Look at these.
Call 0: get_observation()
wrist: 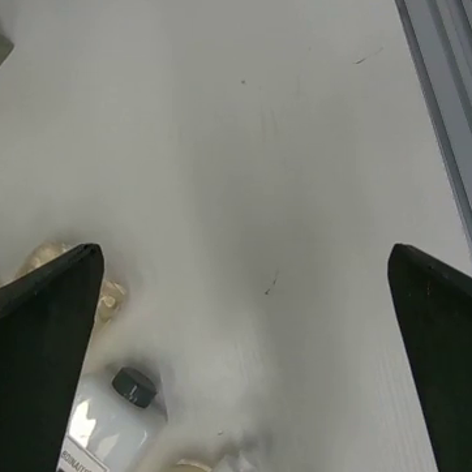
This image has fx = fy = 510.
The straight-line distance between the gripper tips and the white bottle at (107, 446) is 31 centimetres.
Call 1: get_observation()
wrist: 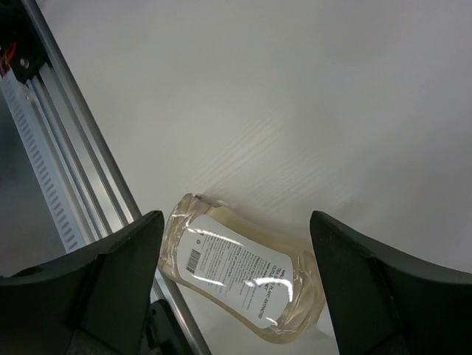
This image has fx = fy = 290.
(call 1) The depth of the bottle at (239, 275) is 25 centimetres.
